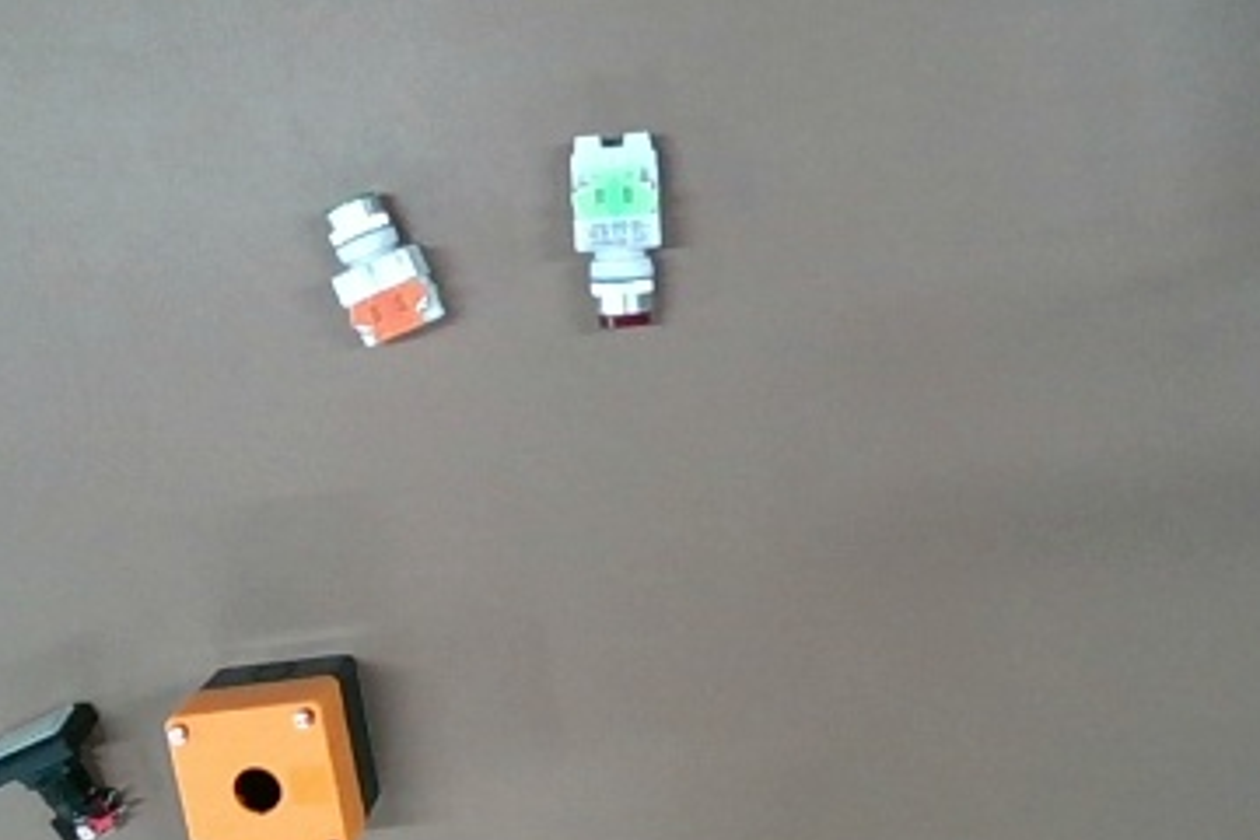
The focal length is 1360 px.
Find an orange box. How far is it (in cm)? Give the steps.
Pixel: (271, 754)
Edges: (178, 782), (371, 750)
Apparent size = sqrt((371 - 178)**2 + (782 - 750)**2) = 196 px
Real size ~ 8.7 cm
Depth = focal length * real size / apparent size = 1360 * 8.7 / 196 = 60.4 cm
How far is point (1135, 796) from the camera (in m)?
0.652
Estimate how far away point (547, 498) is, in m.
0.635
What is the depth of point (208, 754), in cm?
60.4
